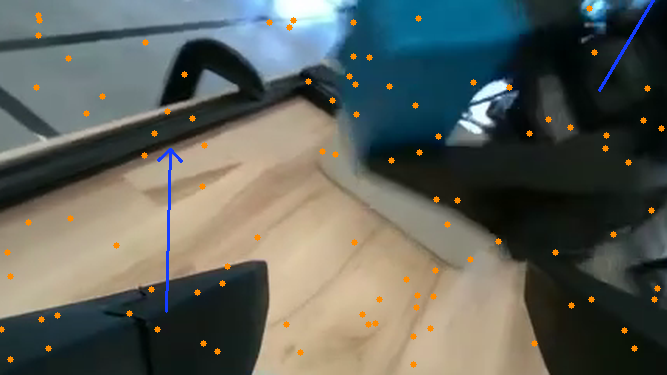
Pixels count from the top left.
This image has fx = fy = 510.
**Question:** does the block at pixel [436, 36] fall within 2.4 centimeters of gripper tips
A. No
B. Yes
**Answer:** A. No

